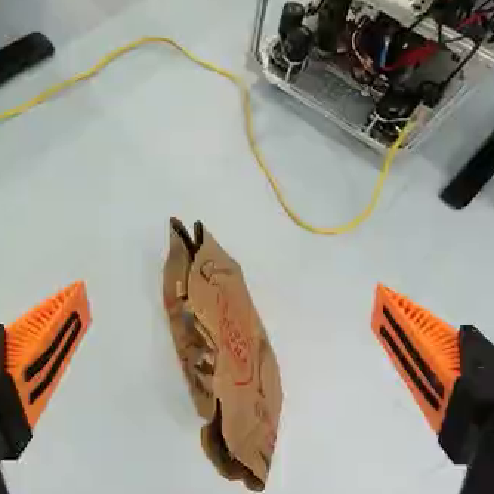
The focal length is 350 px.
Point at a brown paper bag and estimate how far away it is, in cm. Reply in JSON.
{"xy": [225, 352], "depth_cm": 52.0}
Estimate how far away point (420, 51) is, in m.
0.755
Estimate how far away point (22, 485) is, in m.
0.672
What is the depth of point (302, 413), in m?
0.753
